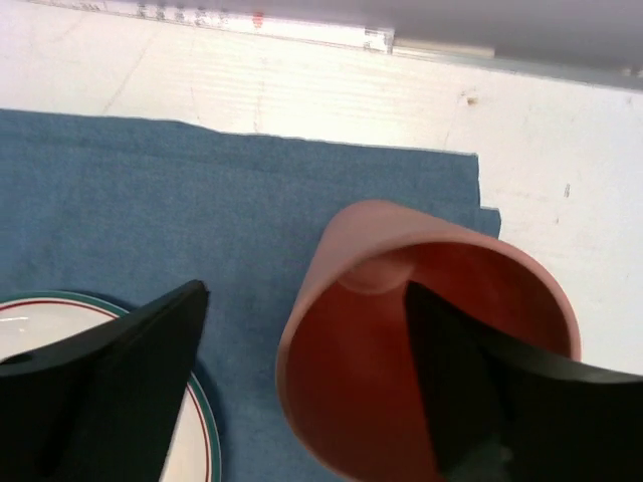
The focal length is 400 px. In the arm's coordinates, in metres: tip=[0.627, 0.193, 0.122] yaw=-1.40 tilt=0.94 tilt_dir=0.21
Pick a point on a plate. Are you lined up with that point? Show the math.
Plate: pixel (36, 320)
Going straight down, the gripper lands at: (318, 281)
Offset right in the picture ≈ -0.174 m
Offset up in the picture ≈ -0.027 m
Picture right, in the arm's axes = (cos(yaw), sin(yaw)) = (cos(-1.40), sin(-1.40)) = (0.170, -0.985)
Picture up, in the arm's axes = (-sin(yaw), cos(yaw)) = (0.985, 0.170)
Move = offset right × picture right + offset up × picture up = -0.174 × (0.170, -0.985) + (-0.027) × (0.985, 0.170) = (-0.056, 0.167) m
New position = tip + move = (0.627, 0.193) + (-0.056, 0.167) = (0.571, 0.360) m
Distance to move = √((-0.056)² + 0.167²) = 0.176 m
Lined up (within 0.02 m)? 0.176 ≥ 0.02, so no
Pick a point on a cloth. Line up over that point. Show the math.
Cloth: pixel (124, 210)
Going straight down, the gripper lands at: (318, 281)
Offset right in the picture ≈ -0.121 m
Offset up in the picture ≈ 0.042 m
Picture right, in the arm's axes = (cos(yaw), sin(yaw)) = (cos(-1.40), sin(-1.40)) = (0.170, -0.985)
Picture up, in the arm's axes = (-sin(yaw), cos(yaw)) = (0.985, 0.170)
Move = offset right × picture right + offset up × picture up = -0.121 × (0.170, -0.985) + 0.042 × (0.985, 0.170) = (0.021, 0.126) m
New position = tip + move = (0.627, 0.193) + (0.021, 0.126) = (0.648, 0.319) m
Distance to move = √(0.021² + 0.126²) = 0.128 m
Lined up before the move (within 0.02 m)? 0.128 ≥ 0.02, so no
